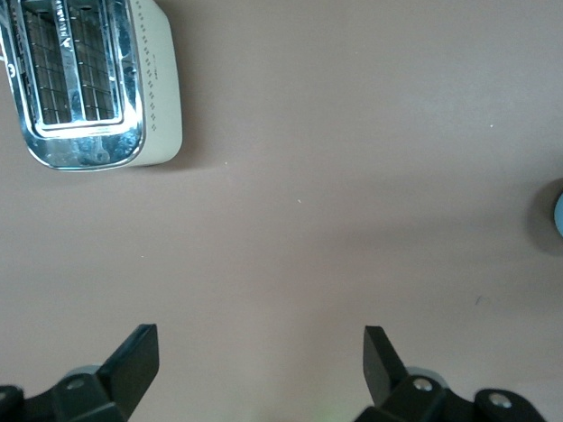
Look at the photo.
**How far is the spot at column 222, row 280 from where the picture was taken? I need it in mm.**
634 mm.

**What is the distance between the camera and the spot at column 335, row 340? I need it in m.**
0.650 m.

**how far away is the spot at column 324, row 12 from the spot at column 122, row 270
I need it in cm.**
56.1 cm.

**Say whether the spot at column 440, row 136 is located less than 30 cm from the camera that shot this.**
Nope.

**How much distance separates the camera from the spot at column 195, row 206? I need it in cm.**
61.2 cm.

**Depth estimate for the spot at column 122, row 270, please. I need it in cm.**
63.4 cm.

